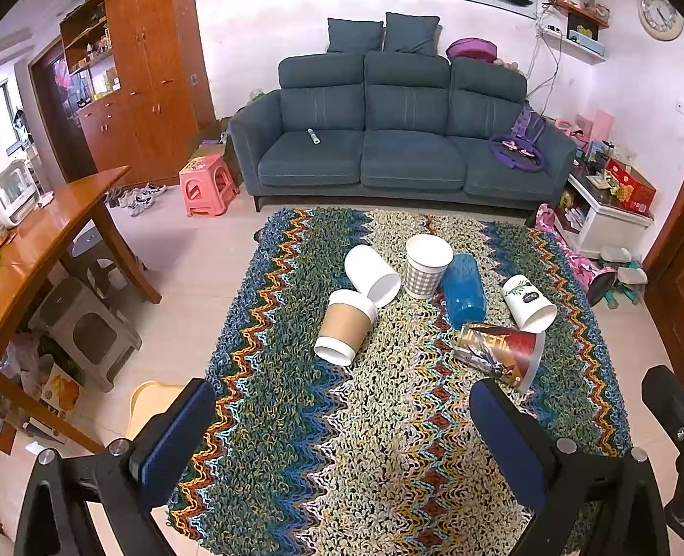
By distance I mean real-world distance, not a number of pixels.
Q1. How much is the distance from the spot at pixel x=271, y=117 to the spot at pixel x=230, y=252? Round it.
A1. ~90 cm.

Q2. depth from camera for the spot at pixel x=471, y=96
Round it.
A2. ~162 cm.

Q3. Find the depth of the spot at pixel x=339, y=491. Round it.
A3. ~28 cm.

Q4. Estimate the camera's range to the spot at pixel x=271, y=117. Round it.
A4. ~171 cm.

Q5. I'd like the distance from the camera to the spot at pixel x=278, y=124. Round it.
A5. ~182 cm.

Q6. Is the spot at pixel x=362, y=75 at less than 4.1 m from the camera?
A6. Yes.

